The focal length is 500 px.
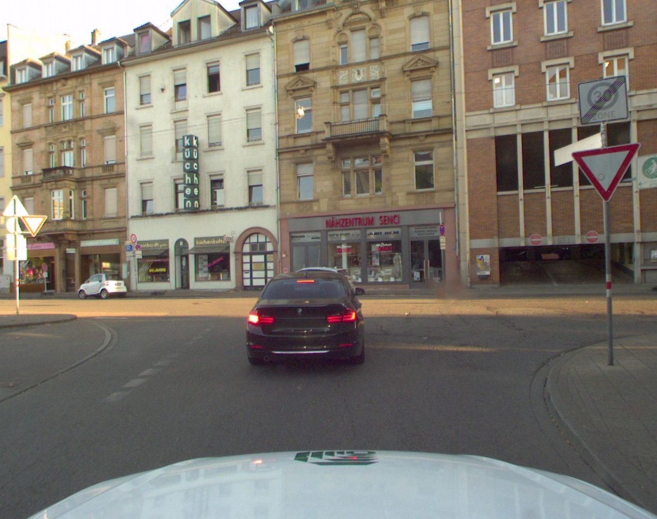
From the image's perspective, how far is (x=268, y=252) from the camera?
31.1m

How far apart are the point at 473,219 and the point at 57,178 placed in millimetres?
28814

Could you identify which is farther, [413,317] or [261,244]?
[261,244]

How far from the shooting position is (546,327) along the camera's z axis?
34.8 ft

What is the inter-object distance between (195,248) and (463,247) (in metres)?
16.9

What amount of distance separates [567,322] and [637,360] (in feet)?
15.2

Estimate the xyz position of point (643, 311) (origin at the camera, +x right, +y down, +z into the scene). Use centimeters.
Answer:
(820, 133, 1292)

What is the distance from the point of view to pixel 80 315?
1769 cm

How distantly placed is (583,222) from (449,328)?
17698 mm

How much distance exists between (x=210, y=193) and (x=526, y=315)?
24327 millimetres

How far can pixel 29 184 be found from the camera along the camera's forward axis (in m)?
37.8

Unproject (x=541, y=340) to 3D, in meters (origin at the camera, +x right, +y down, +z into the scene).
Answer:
(3.92, 1.49, 9.16)

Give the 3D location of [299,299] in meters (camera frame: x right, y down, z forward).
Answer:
(-0.40, 0.56, 6.91)

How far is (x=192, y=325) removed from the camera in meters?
13.2

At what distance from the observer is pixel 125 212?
34.8 meters

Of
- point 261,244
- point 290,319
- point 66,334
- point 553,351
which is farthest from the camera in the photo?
point 261,244

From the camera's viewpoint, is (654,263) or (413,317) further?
(654,263)

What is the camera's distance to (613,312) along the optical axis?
42.4ft

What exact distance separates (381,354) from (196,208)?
26.1 meters

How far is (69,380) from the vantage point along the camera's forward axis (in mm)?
7189

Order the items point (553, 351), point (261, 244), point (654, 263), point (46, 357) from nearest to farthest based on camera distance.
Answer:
1. point (553, 351)
2. point (46, 357)
3. point (654, 263)
4. point (261, 244)

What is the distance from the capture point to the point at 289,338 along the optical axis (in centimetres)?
692

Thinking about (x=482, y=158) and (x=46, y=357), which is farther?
(x=482, y=158)
